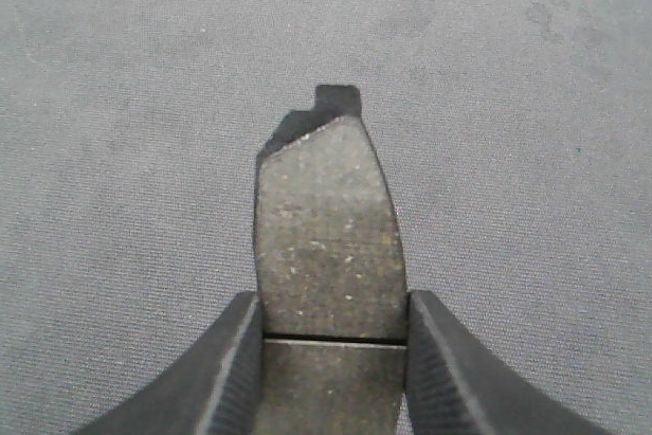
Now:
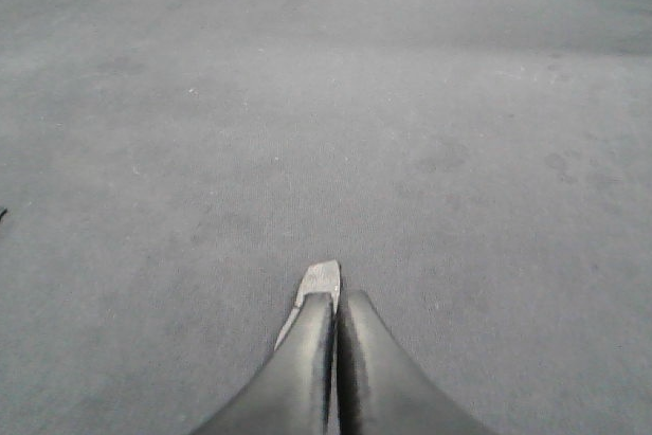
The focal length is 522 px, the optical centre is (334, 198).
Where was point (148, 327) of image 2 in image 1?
[71, 260]
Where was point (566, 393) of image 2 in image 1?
[538, 302]
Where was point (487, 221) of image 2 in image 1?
[457, 100]
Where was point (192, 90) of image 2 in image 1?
out of view
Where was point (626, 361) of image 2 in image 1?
[604, 261]
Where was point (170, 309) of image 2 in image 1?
[94, 236]
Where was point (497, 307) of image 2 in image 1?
[466, 207]
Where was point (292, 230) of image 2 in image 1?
[228, 126]
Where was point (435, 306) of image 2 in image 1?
[396, 211]
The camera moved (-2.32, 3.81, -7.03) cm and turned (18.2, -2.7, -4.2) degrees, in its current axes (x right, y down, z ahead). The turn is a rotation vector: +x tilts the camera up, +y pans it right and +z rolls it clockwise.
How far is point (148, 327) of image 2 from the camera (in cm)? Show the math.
In image 1: (71, 260)
Lens distortion: small
Without the rotation = (71, 260) rotated by (-18.2, 2.7, 4.2) degrees = (70, 416)
Disparity in y = 416 - 327 = 89 px
Pixels from centre = 416 - 198 = 218 px
Depth = (focal length * move down - pixels from centre * move ahead) / disparity = (522 * 3.81 - 218 * (-7.03)) / 89 = (1988.82 - (-1532.54)) / 89 = 3521.36 / 89 = 39.6 cm
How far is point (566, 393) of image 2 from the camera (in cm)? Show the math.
In image 1: (538, 302)
Lens distortion: small
Without the rotation = (538, 302) rotated by (-18.2, 2.7, 4.2) degrees = (581, 517)
Disparity in y = 517 - 393 = 124 px
Pixels from centre = 517 - 198 = 319 px
Depth = (focal length * move down - pixels from centre * move ahead) / disparity = (522 * 3.81 - 319 * (-7.03)) / 124 = (1988.82 - (-2242.57)) / 124 = 4231.39 / 124 = 34.1 cm
